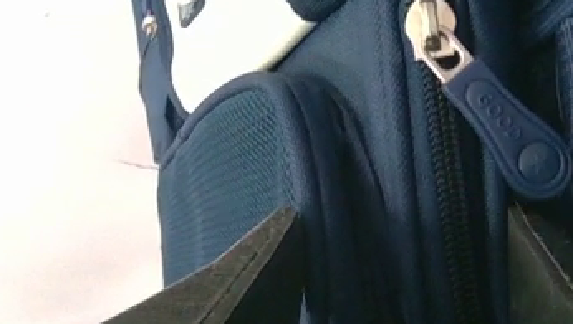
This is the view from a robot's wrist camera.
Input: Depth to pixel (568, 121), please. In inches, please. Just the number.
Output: 5.1
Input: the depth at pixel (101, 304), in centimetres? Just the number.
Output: 83.9
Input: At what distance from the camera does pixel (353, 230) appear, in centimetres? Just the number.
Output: 15.0
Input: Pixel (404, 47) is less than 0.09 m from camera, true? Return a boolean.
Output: False
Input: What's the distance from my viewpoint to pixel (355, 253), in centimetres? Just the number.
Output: 14.8
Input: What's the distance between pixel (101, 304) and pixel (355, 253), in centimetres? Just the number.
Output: 73.5
